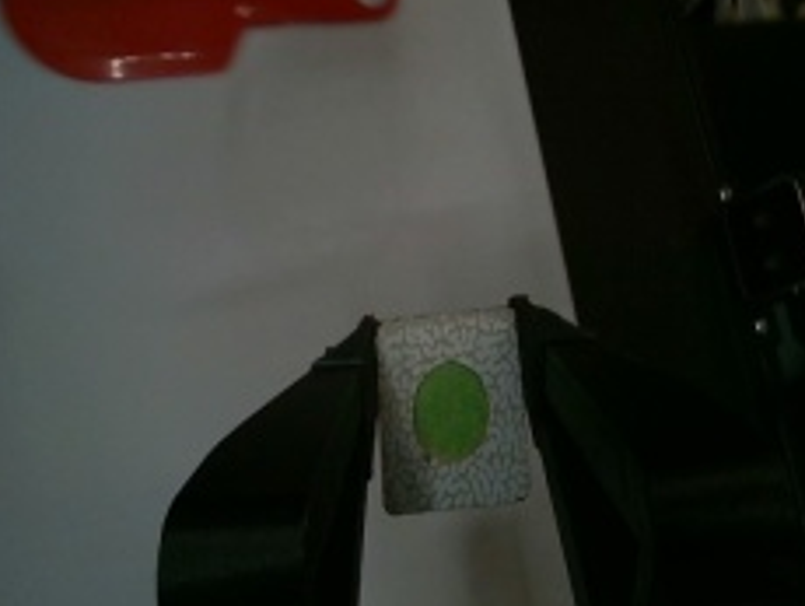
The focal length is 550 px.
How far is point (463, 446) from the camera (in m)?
0.121
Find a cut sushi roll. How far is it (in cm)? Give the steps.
Pixel: (453, 418)
Edge pixels: (384, 418), (523, 405)
Apparent span = √((523 − 384)² + (418 − 405)²) = 140 px
Physical span ≈ 3.1 cm
Distance from the camera = focal length × physical span ÷ apparent span = 550 × 3.1 ÷ 140 = 12.2 cm
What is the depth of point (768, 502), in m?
0.072
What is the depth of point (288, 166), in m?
0.270
